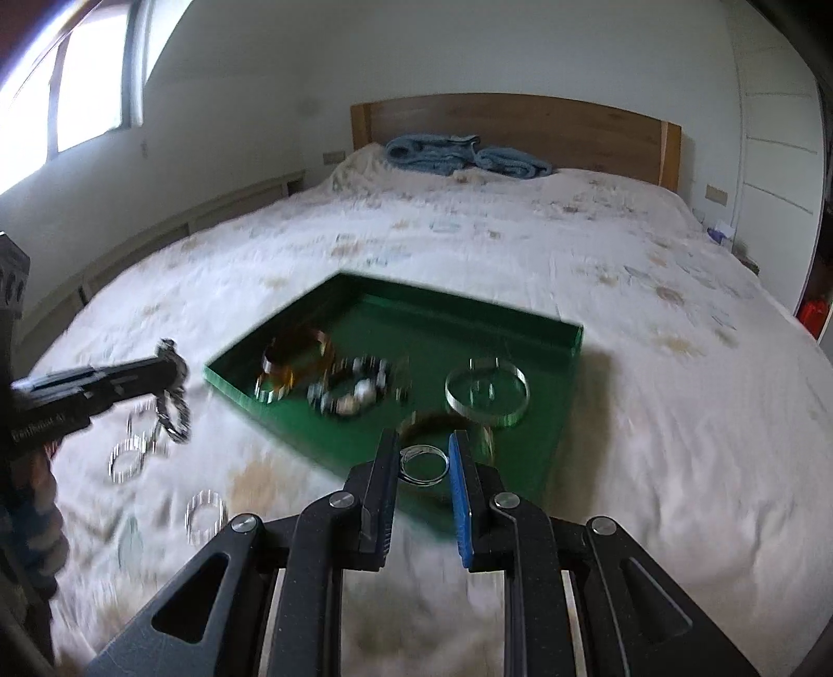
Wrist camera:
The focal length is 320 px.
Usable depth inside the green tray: 2.6 cm
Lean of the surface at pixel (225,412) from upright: 90°
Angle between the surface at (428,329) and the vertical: 87°
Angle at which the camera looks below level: 35°
